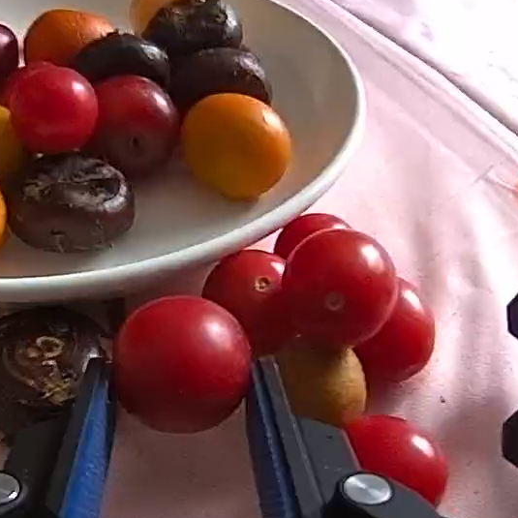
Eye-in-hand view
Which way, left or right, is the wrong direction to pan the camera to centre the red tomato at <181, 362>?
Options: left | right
right
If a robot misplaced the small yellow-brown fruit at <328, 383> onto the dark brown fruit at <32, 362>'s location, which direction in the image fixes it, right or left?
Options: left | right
right
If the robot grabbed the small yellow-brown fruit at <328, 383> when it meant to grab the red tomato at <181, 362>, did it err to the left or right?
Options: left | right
right
